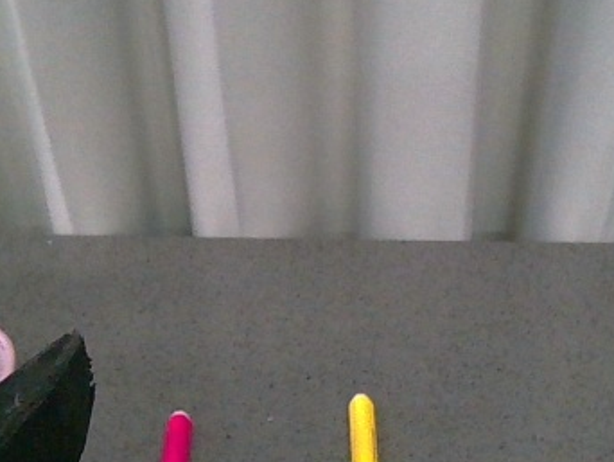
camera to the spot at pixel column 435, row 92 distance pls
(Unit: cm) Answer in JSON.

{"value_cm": 57.1}

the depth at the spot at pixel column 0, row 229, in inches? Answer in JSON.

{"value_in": 28.0}

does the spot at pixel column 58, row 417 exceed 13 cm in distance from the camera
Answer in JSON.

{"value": false}

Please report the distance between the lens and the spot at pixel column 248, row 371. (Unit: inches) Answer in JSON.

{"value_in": 19.9}

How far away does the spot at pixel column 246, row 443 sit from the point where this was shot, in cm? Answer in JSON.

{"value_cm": 45.1}

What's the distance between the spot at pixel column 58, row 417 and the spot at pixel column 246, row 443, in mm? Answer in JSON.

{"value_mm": 377}

